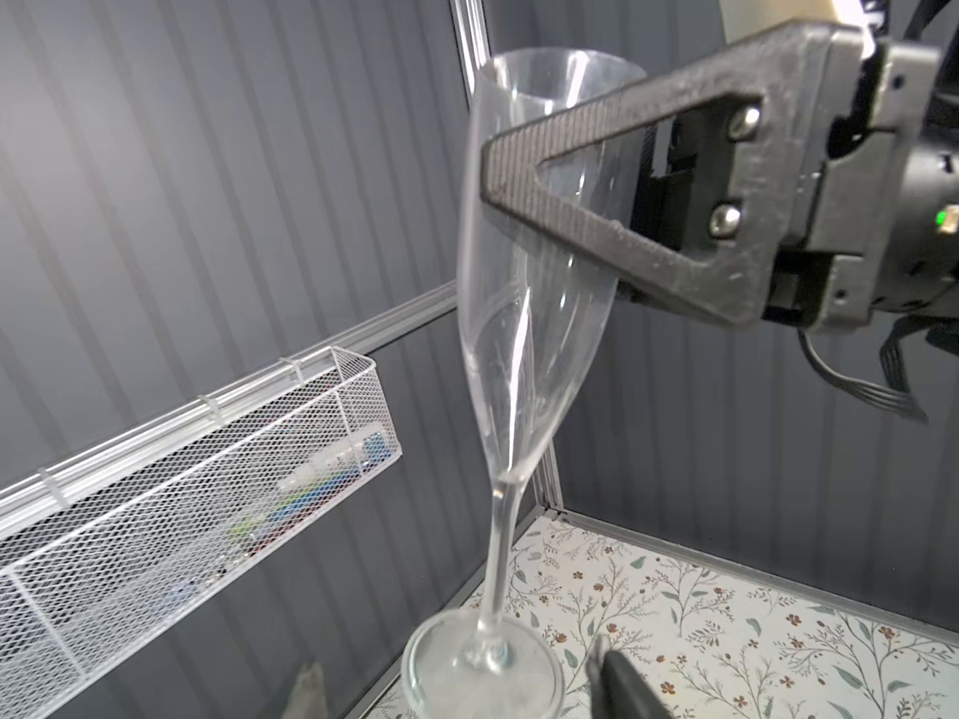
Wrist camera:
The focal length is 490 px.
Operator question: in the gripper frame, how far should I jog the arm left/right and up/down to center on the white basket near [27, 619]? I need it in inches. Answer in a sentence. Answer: The alignment correction needed for the white basket near [27, 619] in the gripper's own frame is 11.3 inches left and 7.2 inches down.
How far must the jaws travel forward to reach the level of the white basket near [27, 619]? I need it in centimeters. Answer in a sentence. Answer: The forward offset of the white basket near [27, 619] from the gripper's fingertips along the gripper's axis is 17.5 centimeters.
